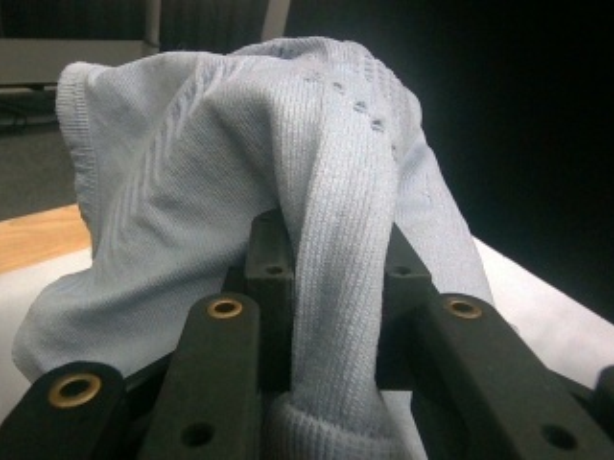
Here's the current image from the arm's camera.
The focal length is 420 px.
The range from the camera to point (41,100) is 1806 mm.
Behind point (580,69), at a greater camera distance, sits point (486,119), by 145 mm.
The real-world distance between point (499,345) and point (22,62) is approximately 1731 mm.
